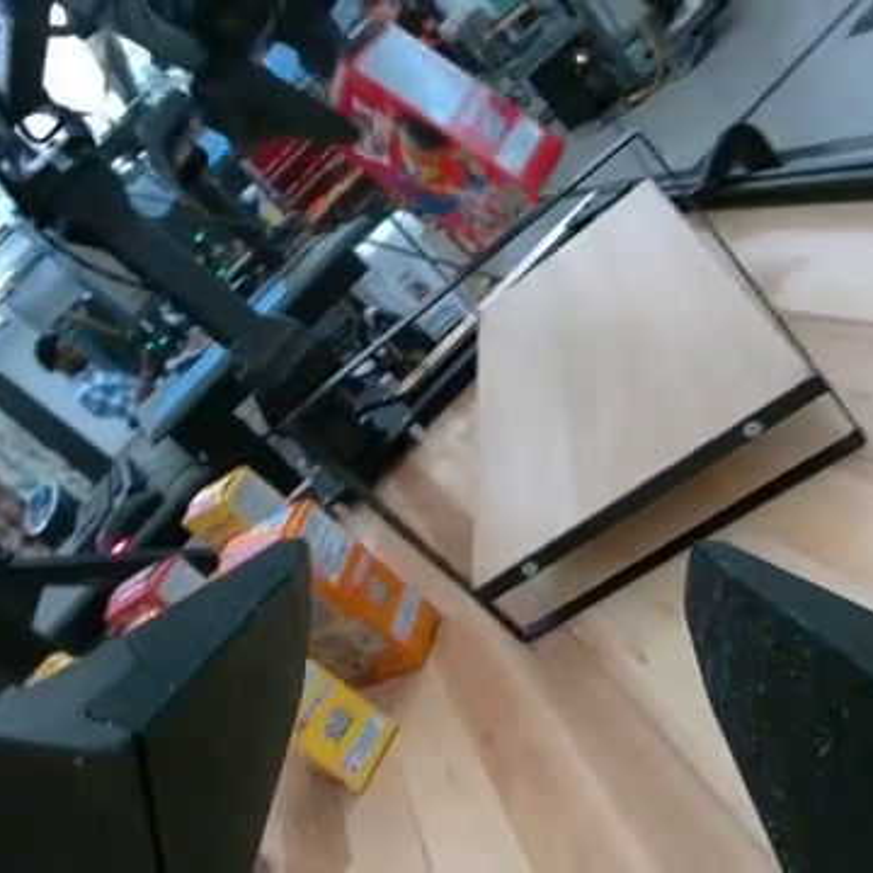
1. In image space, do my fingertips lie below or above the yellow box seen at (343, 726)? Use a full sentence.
The fingertips appear above the yellow box seen at (343, 726) in the picture.
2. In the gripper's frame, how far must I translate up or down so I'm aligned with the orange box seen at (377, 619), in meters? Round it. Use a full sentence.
The TCP, moving up or down in the gripper frame to center on the orange box seen at (377, 619), needs to go 0.21 meters down.
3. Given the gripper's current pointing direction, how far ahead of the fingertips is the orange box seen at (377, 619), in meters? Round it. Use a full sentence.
Projected onto the approach axis, the distance from the fingertips to the orange box seen at (377, 619) comes to 0.31 meters.
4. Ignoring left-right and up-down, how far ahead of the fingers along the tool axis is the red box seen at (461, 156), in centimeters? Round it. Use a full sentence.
Depth-wise, along the approach, the red box seen at (461, 156) lies in front of the fingers by 36 centimeters.
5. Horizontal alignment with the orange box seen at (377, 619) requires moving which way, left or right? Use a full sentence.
Relative to the gripper, the orange box seen at (377, 619) is on the left.
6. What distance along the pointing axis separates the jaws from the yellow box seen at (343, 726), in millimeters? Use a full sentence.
Along the tool axis, the yellow box seen at (343, 726) sits beyond the tool tip by 258 millimeters.
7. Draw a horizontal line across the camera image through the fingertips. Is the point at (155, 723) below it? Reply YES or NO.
YES.
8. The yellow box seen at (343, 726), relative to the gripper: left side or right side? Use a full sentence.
In this image, the yellow box seen at (343, 726) sits on the gripper's left.
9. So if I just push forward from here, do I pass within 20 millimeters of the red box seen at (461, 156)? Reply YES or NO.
NO
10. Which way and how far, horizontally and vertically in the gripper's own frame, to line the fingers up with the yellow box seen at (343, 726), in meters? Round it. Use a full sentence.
To line the gripper up with the yellow box seen at (343, 726) in its own frame, it should move 0.06 meters left and 0.25 meters down.
